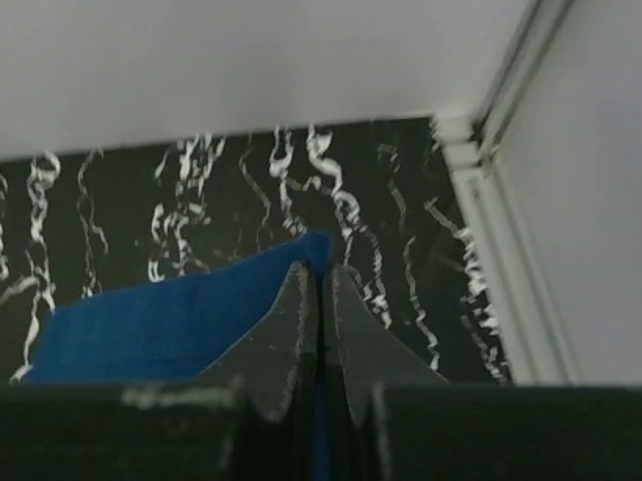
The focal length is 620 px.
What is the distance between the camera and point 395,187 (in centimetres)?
57.2

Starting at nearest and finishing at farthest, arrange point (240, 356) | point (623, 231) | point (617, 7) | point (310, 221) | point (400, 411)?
1. point (400, 411)
2. point (240, 356)
3. point (617, 7)
4. point (623, 231)
5. point (310, 221)

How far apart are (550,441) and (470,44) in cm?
54.0

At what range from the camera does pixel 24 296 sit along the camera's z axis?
51.1 centimetres

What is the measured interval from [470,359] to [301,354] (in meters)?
0.44

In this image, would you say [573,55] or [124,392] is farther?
[573,55]

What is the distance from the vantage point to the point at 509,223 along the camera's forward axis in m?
0.58

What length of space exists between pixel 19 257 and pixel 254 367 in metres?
0.50

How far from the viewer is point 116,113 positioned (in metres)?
0.54

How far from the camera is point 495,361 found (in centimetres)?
50.6

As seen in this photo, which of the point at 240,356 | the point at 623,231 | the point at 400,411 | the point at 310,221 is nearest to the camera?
the point at 400,411

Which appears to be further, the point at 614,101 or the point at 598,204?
the point at 598,204

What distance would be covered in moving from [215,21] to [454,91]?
0.816 ft

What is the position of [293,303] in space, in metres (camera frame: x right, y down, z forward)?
(-0.005, 0.012, 0.118)

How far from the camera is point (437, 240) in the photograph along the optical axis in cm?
55.0

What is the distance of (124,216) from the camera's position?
54.6cm

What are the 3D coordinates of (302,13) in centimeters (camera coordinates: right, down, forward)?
(-1.4, -17.5, 46.3)

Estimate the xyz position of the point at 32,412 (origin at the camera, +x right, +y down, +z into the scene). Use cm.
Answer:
(-1.6, 0.9, 3.4)

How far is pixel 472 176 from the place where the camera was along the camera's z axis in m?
0.59

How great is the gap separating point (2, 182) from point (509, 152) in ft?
1.57

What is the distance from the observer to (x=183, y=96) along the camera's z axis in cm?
53.0

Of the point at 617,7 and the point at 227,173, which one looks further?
the point at 227,173

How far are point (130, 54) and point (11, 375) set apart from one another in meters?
0.27
